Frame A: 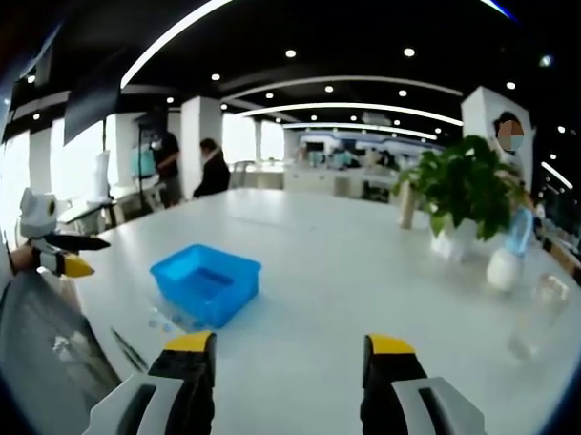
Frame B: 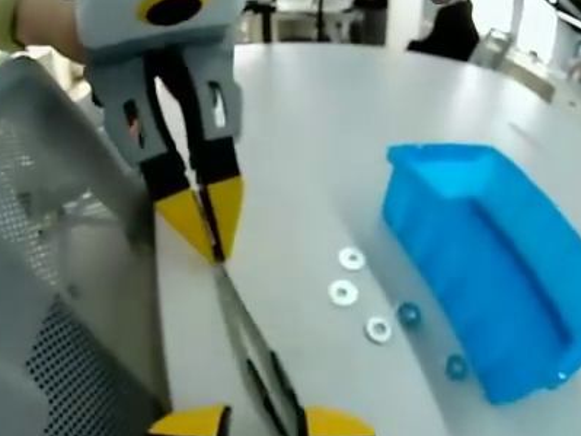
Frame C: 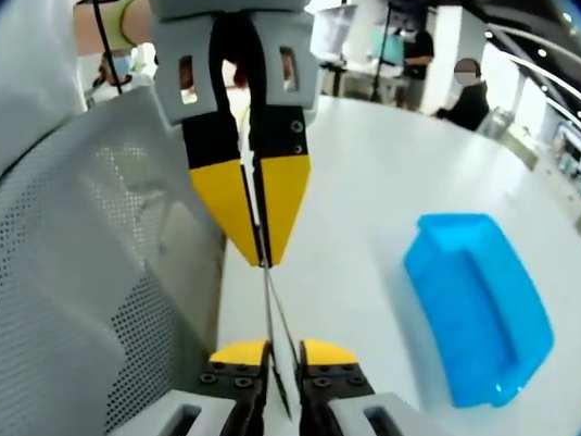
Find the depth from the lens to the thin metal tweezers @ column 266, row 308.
around 0.159 meters
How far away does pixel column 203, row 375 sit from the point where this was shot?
around 0.062 meters
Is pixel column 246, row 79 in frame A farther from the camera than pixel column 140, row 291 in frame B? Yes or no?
yes
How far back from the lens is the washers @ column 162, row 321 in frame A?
around 0.236 meters
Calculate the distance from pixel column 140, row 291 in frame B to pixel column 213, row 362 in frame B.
around 0.078 meters
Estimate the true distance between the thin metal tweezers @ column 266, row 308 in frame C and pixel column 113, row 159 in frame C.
around 0.177 meters
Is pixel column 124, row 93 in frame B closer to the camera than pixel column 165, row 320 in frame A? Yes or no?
yes
